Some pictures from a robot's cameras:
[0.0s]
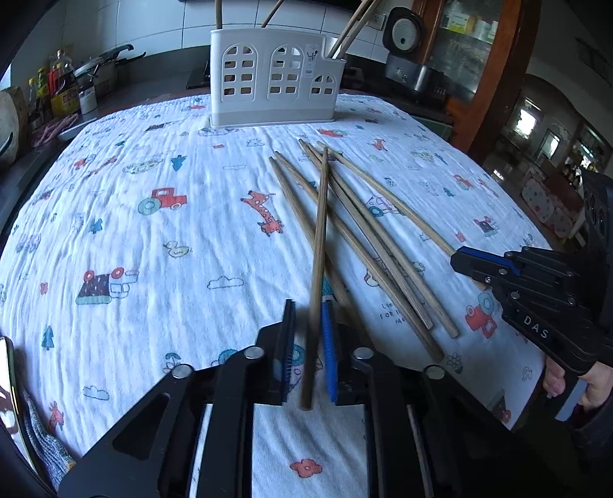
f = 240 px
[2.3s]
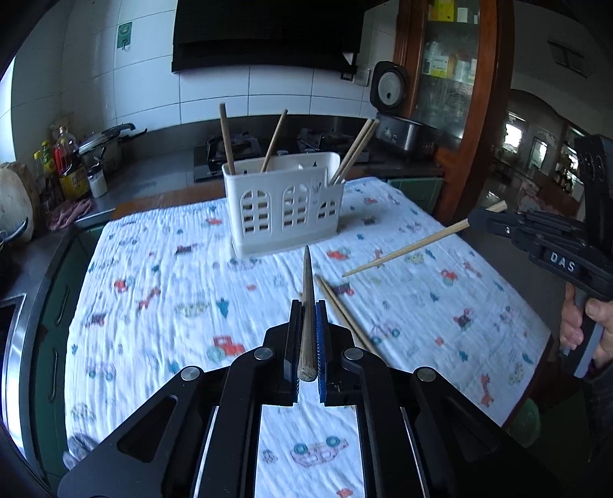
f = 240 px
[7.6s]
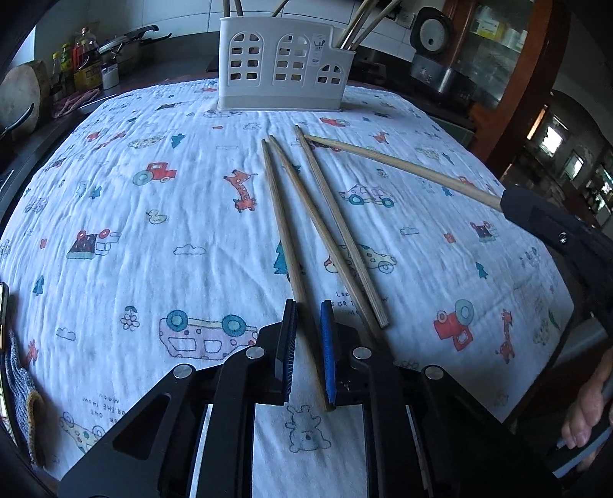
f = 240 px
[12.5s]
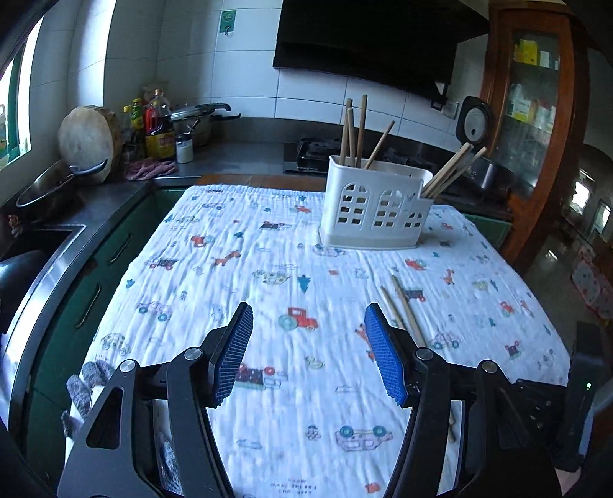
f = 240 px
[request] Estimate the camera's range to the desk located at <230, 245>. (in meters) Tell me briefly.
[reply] It's 0.371 m away.
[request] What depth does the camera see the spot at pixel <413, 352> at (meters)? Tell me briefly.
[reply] Depth: 0.076 m.
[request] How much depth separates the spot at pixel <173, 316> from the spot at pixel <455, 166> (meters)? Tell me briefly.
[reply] The spot at pixel <455, 166> is farther by 0.043 m.
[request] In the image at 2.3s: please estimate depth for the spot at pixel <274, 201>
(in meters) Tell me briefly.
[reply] I'd say 0.334 m.
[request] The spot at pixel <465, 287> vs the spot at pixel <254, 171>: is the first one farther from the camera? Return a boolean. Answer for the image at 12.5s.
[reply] False
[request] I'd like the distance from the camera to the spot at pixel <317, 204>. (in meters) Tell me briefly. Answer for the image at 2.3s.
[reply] Roughly 0.373 m.
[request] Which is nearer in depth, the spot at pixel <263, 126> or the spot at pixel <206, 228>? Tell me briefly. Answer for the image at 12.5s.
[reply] The spot at pixel <206, 228> is closest.
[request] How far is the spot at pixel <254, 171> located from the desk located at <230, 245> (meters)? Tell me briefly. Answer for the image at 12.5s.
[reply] About 0.409 m.
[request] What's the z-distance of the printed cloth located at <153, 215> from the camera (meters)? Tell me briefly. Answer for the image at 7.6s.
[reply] Around 0.149 m.
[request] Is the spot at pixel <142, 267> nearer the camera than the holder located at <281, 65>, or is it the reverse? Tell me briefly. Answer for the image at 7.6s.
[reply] The spot at pixel <142, 267>, by the look of it.
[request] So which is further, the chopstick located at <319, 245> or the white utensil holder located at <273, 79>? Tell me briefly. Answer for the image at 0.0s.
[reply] The white utensil holder sits farther back.
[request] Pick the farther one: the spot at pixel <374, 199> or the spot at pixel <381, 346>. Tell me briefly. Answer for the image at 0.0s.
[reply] The spot at pixel <374, 199>.
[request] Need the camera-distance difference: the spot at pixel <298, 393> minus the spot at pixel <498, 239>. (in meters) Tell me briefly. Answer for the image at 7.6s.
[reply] I'd say -0.110 m.
